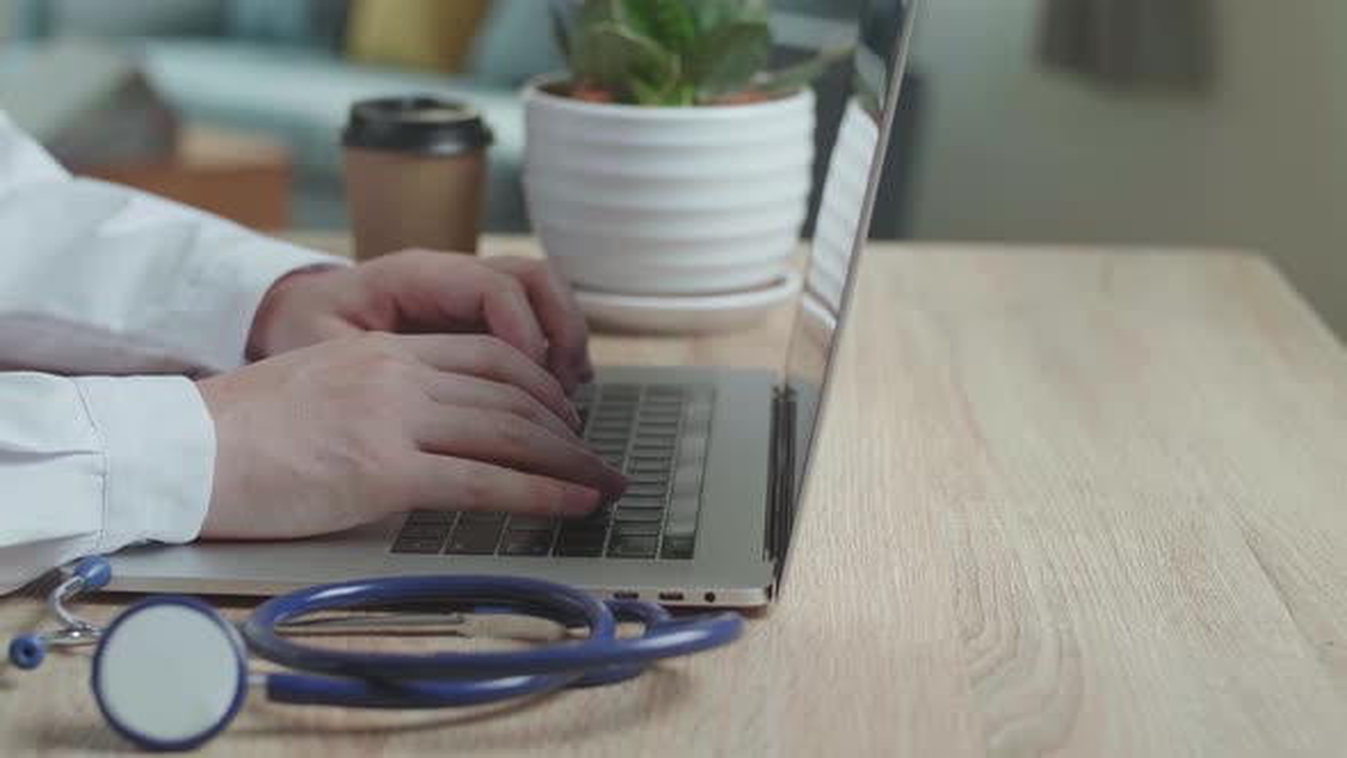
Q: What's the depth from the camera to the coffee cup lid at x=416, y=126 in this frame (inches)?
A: The depth is 60.6 in.
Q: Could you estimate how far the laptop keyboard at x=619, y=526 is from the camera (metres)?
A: Roughly 1.192 m.
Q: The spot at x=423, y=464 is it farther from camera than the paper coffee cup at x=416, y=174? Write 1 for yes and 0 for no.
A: 0
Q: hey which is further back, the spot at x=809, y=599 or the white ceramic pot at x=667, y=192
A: The white ceramic pot at x=667, y=192 is deeper.
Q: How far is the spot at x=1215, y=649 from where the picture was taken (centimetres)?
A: 113.0 cm, roughly.
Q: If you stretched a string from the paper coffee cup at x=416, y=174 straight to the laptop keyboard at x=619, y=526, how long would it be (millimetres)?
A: Looks like 412 mm.
